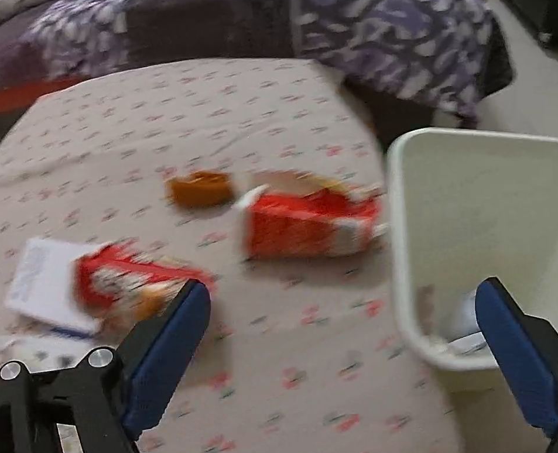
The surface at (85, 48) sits 19.7 inches from the camera.
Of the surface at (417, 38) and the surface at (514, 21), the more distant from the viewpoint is the surface at (514, 21).
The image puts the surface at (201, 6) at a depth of 16.6 inches.
